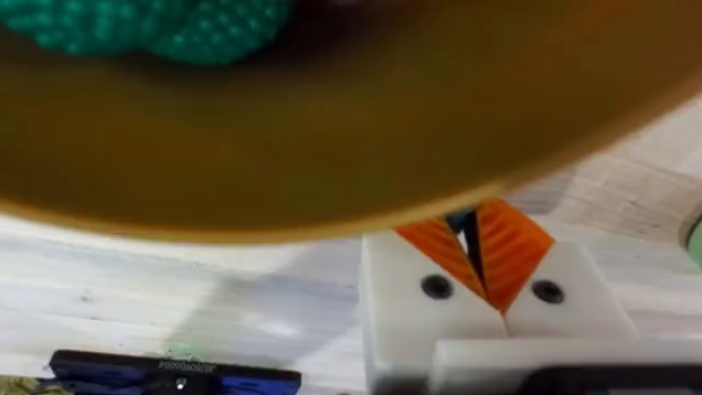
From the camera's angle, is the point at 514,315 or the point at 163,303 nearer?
the point at 514,315

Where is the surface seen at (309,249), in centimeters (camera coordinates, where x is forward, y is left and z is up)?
(22.3, 2.3, -2.9)

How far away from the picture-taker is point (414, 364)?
95mm

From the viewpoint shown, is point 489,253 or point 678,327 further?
point 678,327

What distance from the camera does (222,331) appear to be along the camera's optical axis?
275mm

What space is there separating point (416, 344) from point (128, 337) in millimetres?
256

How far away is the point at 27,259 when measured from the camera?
226 mm

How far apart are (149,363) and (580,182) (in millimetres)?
307

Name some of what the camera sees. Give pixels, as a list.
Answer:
- bucket (328, 164)

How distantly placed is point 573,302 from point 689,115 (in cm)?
11.8

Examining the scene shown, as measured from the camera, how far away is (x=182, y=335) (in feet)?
0.91

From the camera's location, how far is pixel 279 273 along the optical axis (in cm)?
23.6

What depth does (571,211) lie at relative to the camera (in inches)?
8.08

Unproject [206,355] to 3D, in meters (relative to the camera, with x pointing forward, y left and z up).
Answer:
(0.296, 0.107, -0.117)

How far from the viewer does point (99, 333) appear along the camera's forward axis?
0.902 feet

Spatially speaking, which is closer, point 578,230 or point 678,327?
point 578,230

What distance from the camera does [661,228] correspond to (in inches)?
8.39

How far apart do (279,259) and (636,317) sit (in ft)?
0.77
